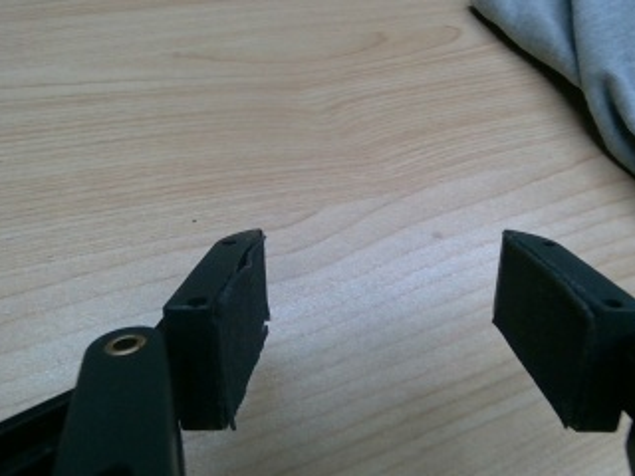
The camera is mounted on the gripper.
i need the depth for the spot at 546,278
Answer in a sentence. The spot at 546,278 has a depth from the camera of 7.8 centimeters.
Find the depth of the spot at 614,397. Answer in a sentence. Along the camera's viewing axis, the spot at 614,397 is 6.8 centimeters out.
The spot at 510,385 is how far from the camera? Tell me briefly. The spot at 510,385 sits 11.9 centimeters from the camera.
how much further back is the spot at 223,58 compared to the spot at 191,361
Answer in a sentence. Subtracting the depth of the spot at 191,361 from that of the spot at 223,58 gives 11.8 centimeters.
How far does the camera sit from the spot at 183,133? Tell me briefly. The depth of the spot at 183,133 is 16.3 centimeters.
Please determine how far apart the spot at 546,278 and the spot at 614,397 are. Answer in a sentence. The distance separating the spot at 546,278 and the spot at 614,397 is roughly 2.2 centimeters.
